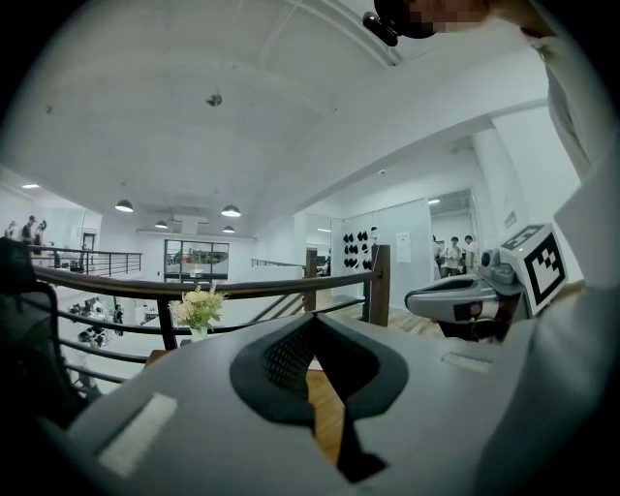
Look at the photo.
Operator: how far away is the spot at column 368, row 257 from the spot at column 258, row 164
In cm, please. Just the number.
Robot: 366.5
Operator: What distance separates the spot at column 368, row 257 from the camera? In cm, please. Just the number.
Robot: 373.9
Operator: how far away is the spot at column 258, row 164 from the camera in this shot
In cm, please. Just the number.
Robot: 317.8
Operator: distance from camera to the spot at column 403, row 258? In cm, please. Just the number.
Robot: 295.1
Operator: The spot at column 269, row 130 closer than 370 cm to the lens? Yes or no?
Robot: yes
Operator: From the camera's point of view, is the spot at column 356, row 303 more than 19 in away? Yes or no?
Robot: yes
